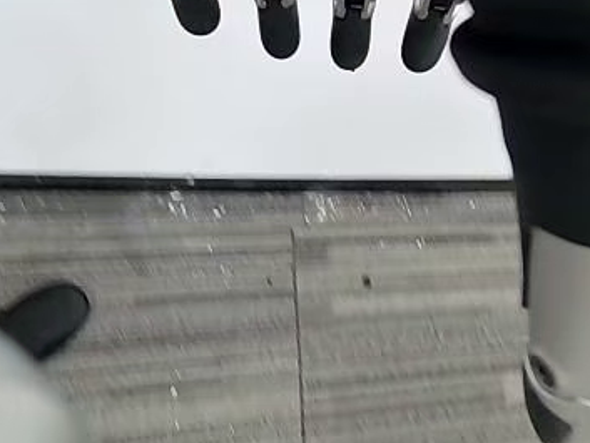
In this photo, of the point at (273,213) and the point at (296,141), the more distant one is the point at (273,213).
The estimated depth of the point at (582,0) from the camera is 2 inches.
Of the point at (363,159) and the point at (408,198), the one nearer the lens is the point at (363,159).
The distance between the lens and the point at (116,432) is 22 inches.
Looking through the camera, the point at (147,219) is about 24 inches away.
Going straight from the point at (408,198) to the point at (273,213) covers 7 inches.
